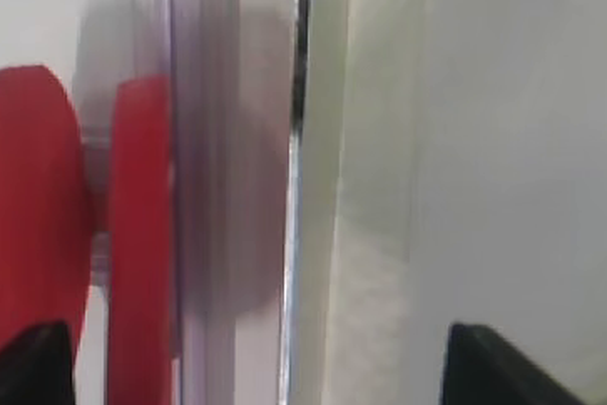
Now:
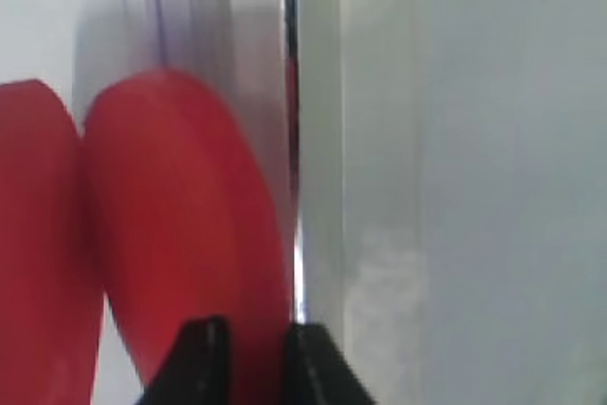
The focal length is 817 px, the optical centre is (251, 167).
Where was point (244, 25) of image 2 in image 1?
[252, 25]
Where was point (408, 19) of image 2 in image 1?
[415, 31]
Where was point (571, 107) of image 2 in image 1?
[567, 130]
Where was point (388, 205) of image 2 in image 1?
[381, 214]
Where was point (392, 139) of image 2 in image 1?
[389, 150]
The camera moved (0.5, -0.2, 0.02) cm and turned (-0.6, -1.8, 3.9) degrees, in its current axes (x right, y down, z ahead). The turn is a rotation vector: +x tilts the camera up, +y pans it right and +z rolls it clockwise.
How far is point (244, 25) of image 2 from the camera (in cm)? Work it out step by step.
In image 1: (252, 25)
Lens distortion: small
Without the rotation = (252, 25) rotated by (0.6, 1.8, -3.9) degrees = (268, 16)
Disparity in x = 268 − 244 = 24 px
Pixels from centre = 268 − 251 = 17 px
Depth = (focal length × move right − pixels from centre × move ahead) / disparity = (817 × 0.5 − 17 × 0.02) / 24 = (408.5 − 0.34) / 24 = 408.16 / 24 = 17.0 cm
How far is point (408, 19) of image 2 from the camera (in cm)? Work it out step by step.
In image 1: (415, 31)
Lens distortion: small
Without the rotation = (415, 31) rotated by (0.6, 1.8, -3.9) degrees = (432, 9)
Disparity in x = 432 − 408 = 24 px
Pixels from centre = 432 − 251 = 181 px
Depth = (focal length × move right − pixels from centre × move ahead) / disparity = (817 × 0.5 − 181 × 0.02) / 24 = (408.5 − 3.62) / 24 = 404.88 / 24 = 16.9 cm
